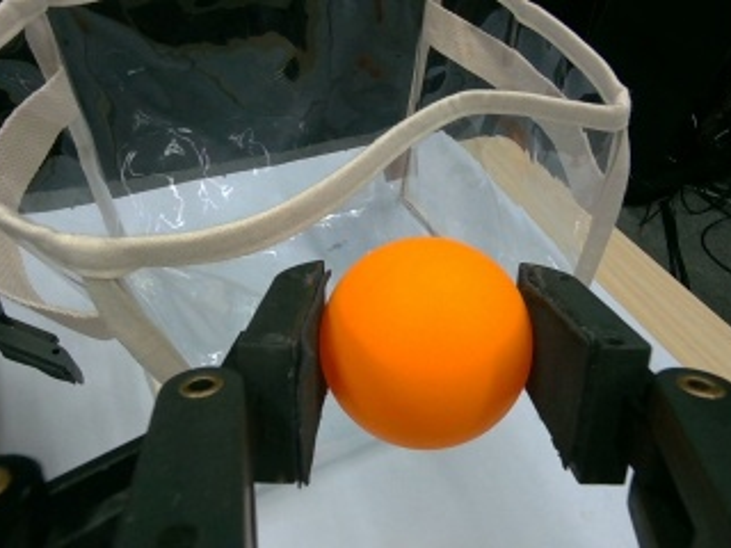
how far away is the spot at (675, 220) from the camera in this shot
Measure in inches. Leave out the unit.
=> 57.6
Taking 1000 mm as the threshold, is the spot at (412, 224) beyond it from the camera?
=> no
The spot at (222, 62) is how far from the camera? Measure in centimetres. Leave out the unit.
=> 32.4
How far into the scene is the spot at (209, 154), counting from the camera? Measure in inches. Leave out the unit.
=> 16.2
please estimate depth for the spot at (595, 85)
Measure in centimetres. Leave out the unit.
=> 21.4
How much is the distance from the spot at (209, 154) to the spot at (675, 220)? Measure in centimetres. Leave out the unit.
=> 149.5
